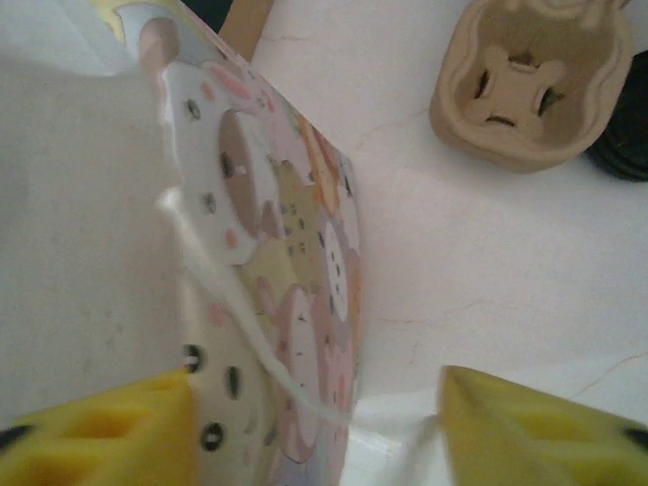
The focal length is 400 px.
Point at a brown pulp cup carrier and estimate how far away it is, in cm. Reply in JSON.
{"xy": [534, 70], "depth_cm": 28.3}
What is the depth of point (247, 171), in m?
0.11
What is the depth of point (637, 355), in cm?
30.6
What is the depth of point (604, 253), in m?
0.31
